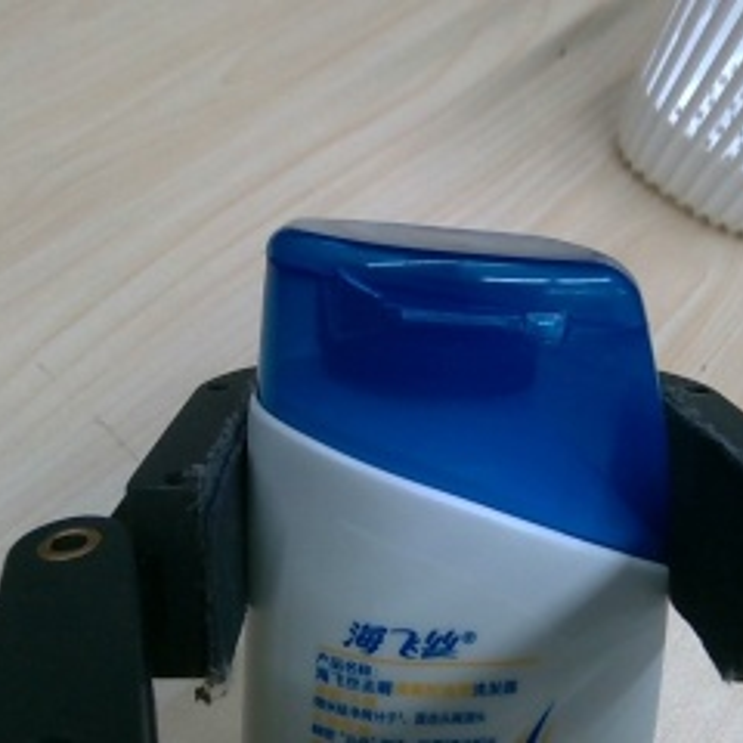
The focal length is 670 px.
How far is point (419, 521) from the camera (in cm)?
7.3
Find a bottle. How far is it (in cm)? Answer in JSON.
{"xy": [459, 469], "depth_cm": 7.4}
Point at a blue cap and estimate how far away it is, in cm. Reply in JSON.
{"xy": [456, 363], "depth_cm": 7.4}
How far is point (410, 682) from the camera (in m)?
0.076
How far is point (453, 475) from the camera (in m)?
0.074
